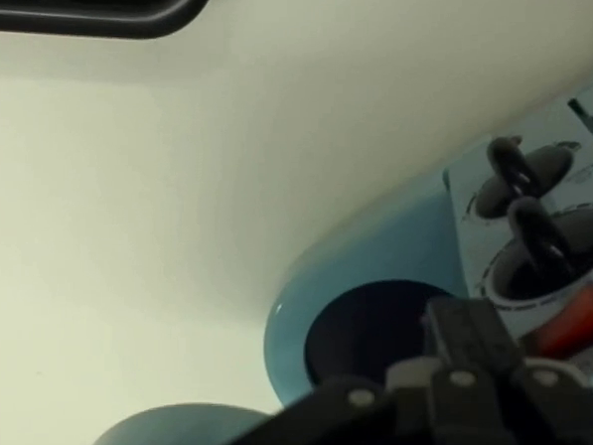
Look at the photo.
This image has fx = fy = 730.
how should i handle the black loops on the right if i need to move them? grip them gently and don't yank, since they may be attached to the panel.
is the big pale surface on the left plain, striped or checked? plain
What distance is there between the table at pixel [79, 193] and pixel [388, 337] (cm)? approximately 17.0 cm
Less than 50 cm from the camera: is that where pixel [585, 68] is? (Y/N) Y
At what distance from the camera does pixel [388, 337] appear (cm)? approximately 33.3 cm
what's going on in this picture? a dark gripper is over a pale surface near a blue rounded object with a dark circle, next to a light panel with black loops and something red.
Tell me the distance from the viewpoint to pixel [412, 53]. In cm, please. approximately 31.9 cm
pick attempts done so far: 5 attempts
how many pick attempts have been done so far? 5 attempts
